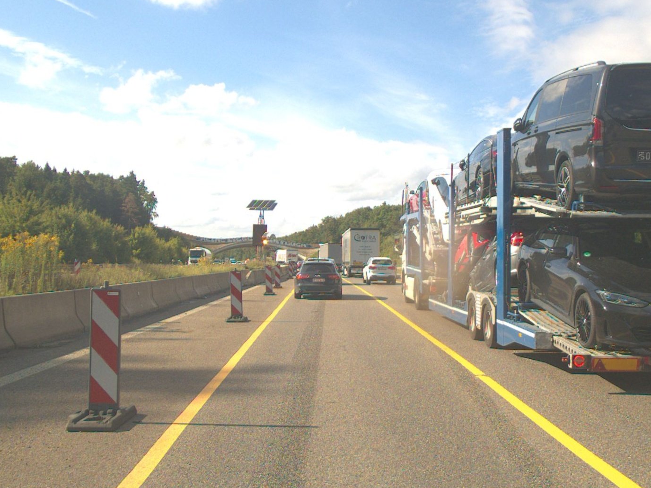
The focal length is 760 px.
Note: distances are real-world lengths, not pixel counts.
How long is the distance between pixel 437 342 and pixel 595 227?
466 cm

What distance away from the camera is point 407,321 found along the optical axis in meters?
18.7

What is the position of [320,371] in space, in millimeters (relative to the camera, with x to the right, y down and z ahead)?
(-74, 1641, 10254)

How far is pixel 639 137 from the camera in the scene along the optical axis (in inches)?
347

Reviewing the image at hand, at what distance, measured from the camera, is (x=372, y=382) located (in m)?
9.45

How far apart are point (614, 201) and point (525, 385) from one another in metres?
2.94

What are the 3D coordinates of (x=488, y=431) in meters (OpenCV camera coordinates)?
(1.47, 1.61, 6.82)

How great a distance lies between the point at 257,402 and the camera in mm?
8257

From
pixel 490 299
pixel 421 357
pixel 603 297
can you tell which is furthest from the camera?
pixel 490 299

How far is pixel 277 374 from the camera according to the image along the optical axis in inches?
401

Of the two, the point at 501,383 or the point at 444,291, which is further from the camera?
the point at 444,291

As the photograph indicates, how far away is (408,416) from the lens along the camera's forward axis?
741cm

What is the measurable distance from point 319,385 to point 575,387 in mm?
3058

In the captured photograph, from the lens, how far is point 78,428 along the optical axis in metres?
7.00

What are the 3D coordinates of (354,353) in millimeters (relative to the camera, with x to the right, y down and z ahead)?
(465, 1688, 12298)

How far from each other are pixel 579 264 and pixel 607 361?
6.63ft

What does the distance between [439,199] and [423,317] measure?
11.2ft

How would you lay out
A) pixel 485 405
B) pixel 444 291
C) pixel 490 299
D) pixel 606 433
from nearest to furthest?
pixel 606 433
pixel 485 405
pixel 490 299
pixel 444 291

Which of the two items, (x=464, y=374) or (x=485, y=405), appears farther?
(x=464, y=374)

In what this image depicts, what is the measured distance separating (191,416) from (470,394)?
3.17 m

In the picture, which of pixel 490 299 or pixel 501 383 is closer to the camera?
pixel 501 383

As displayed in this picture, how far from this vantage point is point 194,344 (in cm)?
1378

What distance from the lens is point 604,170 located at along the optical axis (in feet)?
29.1
